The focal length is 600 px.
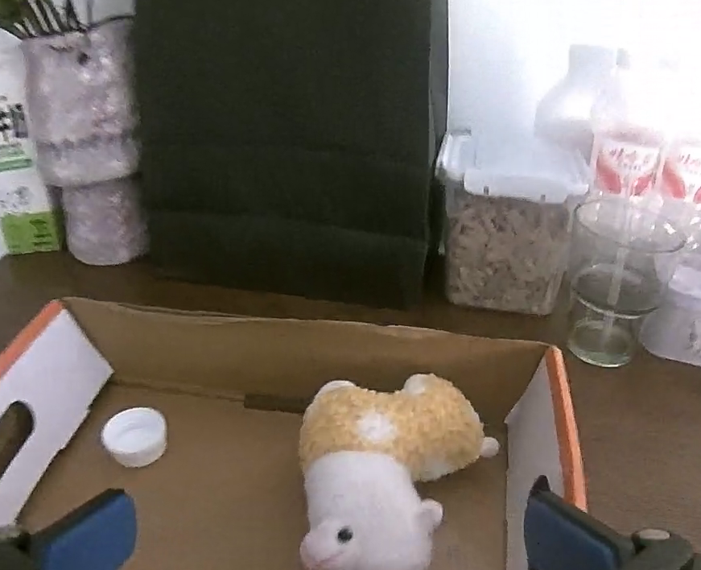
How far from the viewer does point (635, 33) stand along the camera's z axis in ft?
1.474

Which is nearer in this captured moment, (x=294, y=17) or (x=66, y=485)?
(x=66, y=485)

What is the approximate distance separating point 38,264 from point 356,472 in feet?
1.562

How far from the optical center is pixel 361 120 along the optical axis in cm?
44.0

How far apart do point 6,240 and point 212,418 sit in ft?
1.323

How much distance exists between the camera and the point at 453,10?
486mm

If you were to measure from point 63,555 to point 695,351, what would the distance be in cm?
47.7

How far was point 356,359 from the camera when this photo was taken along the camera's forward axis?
366 mm

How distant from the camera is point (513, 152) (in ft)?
1.585

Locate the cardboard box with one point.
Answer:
[250, 328]

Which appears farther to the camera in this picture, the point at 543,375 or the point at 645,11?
the point at 645,11

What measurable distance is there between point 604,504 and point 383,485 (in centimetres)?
15.0

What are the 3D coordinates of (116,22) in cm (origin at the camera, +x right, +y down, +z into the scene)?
(-20.6, -24.1, 47.3)

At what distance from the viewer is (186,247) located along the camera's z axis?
537mm

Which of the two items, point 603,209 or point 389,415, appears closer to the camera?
point 389,415

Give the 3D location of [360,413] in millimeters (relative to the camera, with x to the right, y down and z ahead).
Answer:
(5, 66, 305)

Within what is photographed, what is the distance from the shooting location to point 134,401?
396 mm

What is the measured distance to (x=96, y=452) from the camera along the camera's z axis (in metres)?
0.355
